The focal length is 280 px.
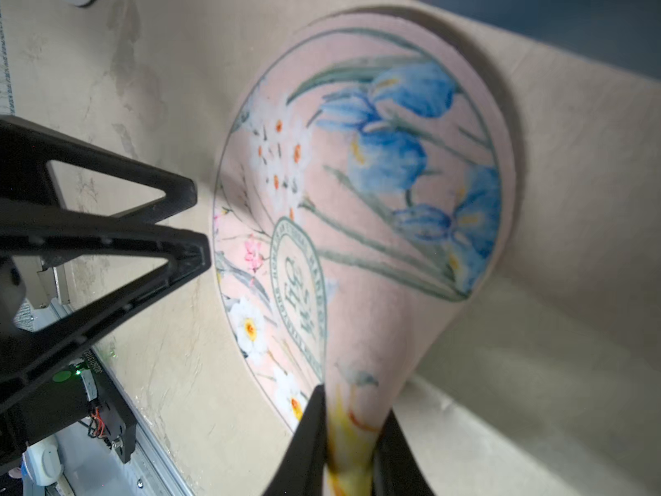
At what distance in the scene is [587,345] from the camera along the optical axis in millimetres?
74

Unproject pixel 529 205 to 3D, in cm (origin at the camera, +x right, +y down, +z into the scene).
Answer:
(5.7, -1.1, 7.6)

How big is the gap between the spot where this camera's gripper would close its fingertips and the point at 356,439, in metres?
0.024

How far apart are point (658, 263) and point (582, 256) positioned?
0.014 m

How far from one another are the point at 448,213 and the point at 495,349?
0.046m

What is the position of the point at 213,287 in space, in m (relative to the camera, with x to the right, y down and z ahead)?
(-0.073, 0.023, 0.182)

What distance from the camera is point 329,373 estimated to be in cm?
8.1

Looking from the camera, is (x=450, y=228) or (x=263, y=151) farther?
(x=263, y=151)

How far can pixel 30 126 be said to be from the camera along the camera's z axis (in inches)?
5.38

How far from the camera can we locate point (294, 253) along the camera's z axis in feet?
0.398

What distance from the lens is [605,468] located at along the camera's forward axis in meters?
0.076

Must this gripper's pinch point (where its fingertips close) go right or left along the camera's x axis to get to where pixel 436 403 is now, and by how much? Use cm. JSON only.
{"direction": "right", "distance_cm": 3.4}

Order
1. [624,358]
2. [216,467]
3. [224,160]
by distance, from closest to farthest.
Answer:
[624,358] → [224,160] → [216,467]

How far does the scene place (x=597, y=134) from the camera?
65 millimetres

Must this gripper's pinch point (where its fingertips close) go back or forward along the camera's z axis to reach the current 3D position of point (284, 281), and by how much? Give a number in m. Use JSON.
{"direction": "forward", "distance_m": 0.037}

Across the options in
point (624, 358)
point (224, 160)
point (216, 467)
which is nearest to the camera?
point (624, 358)

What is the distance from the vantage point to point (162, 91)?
18.0cm

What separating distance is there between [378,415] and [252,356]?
0.109 m

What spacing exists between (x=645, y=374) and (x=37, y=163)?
0.237m

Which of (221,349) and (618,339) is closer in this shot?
(618,339)

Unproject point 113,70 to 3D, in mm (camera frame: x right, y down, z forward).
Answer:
(-158, -121, 214)

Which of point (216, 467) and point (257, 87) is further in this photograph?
point (216, 467)

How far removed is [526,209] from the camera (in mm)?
77

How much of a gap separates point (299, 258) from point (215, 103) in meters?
0.094

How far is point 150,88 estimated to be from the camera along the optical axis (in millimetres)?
187

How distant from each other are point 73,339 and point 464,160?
0.476ft

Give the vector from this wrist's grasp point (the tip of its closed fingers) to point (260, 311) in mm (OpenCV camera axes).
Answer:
(-44, -18, 57)
